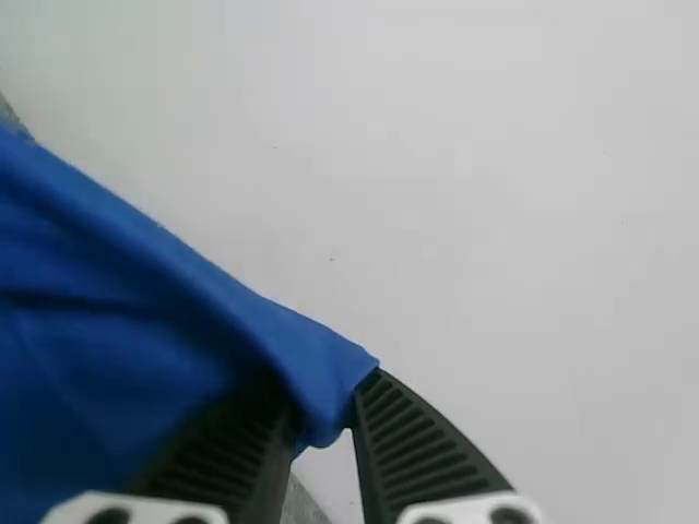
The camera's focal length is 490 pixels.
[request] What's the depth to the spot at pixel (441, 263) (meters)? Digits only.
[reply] 0.323
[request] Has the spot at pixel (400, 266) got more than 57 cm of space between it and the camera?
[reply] No
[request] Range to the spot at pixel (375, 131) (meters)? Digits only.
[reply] 0.317
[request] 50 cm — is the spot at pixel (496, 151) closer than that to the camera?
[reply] Yes
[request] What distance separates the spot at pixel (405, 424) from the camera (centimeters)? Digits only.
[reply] 9.6
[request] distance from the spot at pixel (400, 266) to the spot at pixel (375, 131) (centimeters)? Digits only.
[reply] 8.9
